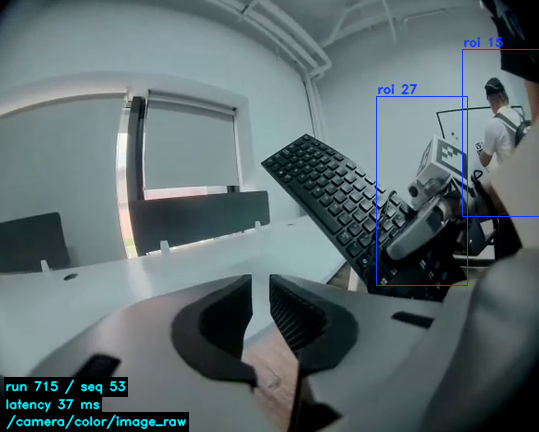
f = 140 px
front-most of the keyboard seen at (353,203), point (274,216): keyboard seen at (353,203)
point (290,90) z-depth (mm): 1282
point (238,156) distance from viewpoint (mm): 1068
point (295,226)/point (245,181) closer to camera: point (295,226)
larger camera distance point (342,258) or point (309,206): point (342,258)
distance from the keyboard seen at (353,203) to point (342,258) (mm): 321
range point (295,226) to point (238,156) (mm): 711
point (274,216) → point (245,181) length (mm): 348
